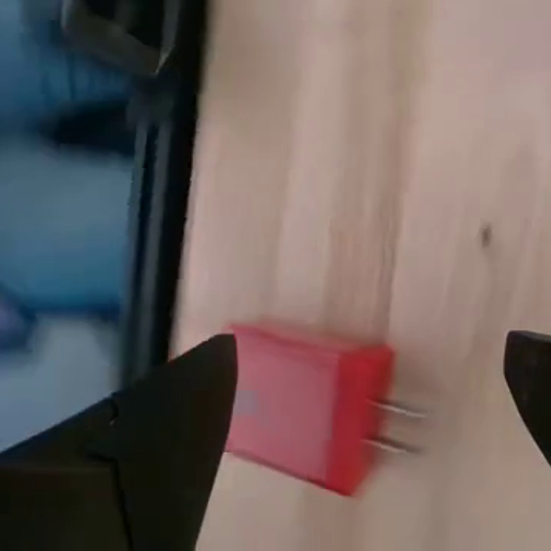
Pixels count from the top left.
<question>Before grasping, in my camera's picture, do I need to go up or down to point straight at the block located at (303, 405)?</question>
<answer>down</answer>
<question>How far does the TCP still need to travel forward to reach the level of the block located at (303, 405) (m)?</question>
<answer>0.040</answer>
